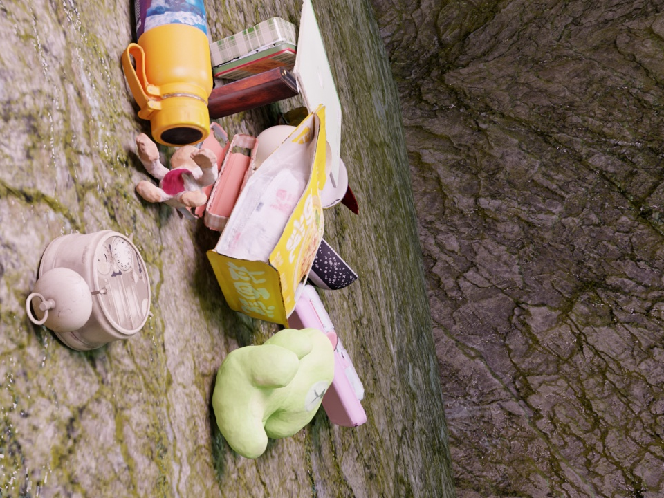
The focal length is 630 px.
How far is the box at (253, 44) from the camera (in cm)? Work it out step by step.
Endpoints: (210, 56), (296, 40)
Actual size ≈ 12.9 cm
Apparent size = √((296 − 210)² + (56 − 40)²) = 87 px
Distance from the camera = focal length × actual size ÷ apparent size = 630 × 12.9 ÷ 87 = 93.4 cm
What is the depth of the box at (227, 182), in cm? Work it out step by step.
Endpoints: (252, 135), (207, 227)
Actual size ≈ 12.2 cm
Apparent size = √((252 − 207)² + (227 − 135)²) = 102 px
Distance from the camera = focal length × actual size ÷ apparent size = 630 × 12.2 ÷ 102 = 75.4 cm
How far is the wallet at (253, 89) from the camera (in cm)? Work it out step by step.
Endpoints: (207, 105), (296, 79)
Actual size ≈ 11.5 cm
Apparent size = √((296 − 207)² + (105 − 79)²) = 93 px
Distance from the camera = focal length × actual size ÷ apparent size = 630 × 11.5 ÷ 93 = 77.9 cm
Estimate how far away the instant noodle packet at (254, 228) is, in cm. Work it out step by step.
Endpoints: (322, 105), (237, 311)
Actual size ≈ 25.9 cm
Apparent size = √((322 − 237)² + (311 − 105)²) = 223 px
Distance from the camera = focal length × actual size ÷ apparent size = 630 × 25.9 ÷ 223 = 73.2 cm
